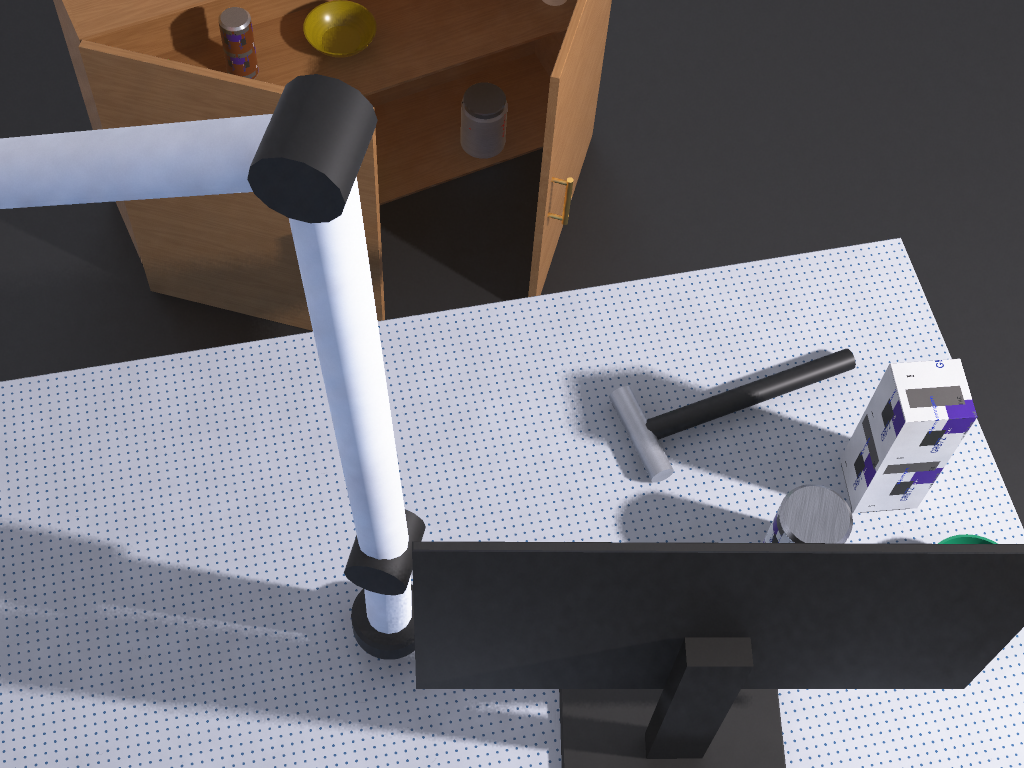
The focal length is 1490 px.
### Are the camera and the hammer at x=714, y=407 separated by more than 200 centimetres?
no

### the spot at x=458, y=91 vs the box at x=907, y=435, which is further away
the spot at x=458, y=91

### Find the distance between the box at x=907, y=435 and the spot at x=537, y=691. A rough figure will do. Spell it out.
forty-five centimetres

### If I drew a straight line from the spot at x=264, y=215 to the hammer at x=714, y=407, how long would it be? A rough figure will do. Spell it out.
one hundred three centimetres

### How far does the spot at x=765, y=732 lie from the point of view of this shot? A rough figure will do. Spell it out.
one hundred forty-eight centimetres

